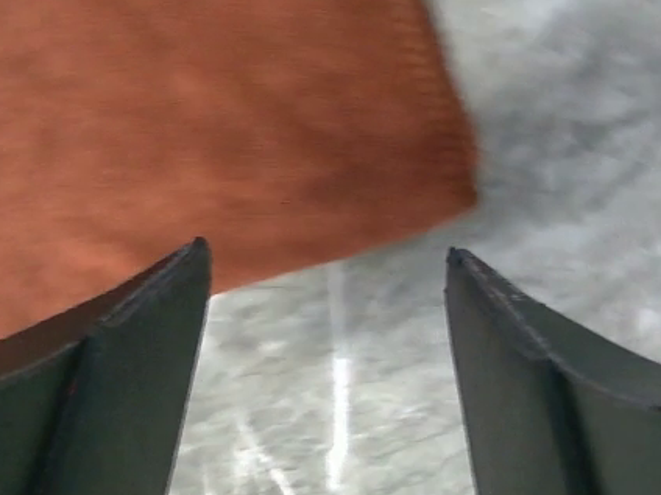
which way to nudge the arm for the brown towel at 136,73, left or right
Return JSON.
Answer:
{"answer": "left"}
Give the depth of the brown towel at 136,73 relative to the camera. Report lengths in cm. Return JSON.
Answer:
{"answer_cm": 18.5}
